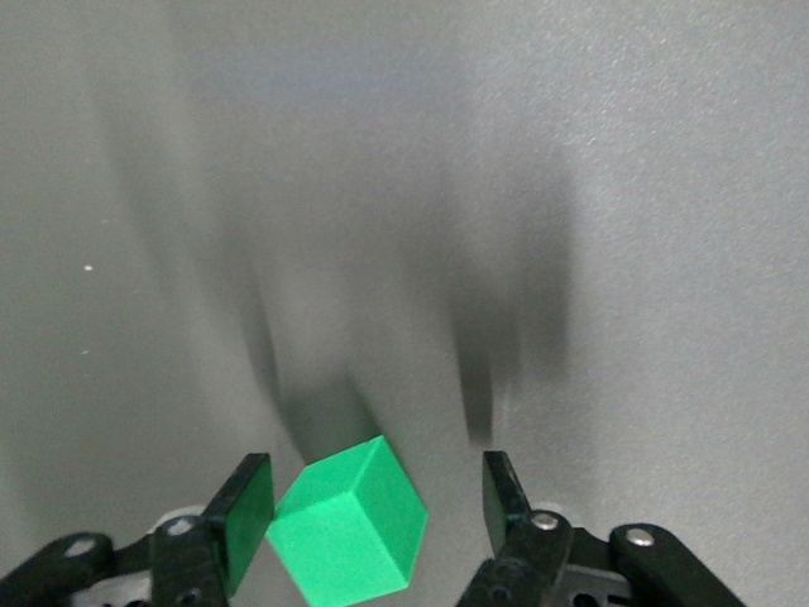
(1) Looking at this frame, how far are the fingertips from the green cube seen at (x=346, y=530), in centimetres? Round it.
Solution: Around 3 cm, I'd say.
